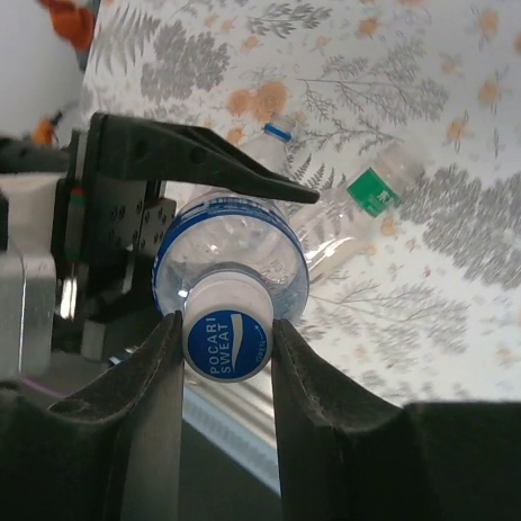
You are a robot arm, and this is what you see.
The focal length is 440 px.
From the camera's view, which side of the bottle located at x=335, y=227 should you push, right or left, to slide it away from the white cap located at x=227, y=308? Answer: left
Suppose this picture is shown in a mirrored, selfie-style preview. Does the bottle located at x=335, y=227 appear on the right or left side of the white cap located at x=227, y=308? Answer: left
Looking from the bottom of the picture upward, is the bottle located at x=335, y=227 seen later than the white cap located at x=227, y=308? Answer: yes
